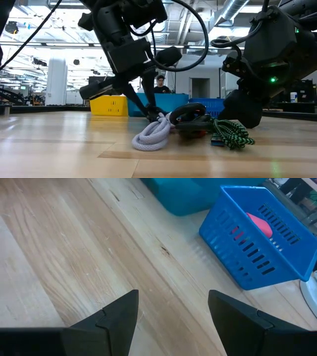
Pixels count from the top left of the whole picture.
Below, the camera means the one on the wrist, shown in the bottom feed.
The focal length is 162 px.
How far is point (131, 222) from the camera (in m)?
0.159
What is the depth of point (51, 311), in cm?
9.2
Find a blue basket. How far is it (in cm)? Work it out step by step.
Location: (277, 262)
Edge pixels: (216, 201), (296, 279)
Apparent size = √((296 − 216)² + (279 − 201)²) = 112 px
Physical size ≈ 10.0 cm
Depth = focal length × physical size ÷ apparent size = 162 × 10.0 ÷ 112 = 14.5 cm
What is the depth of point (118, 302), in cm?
8.3
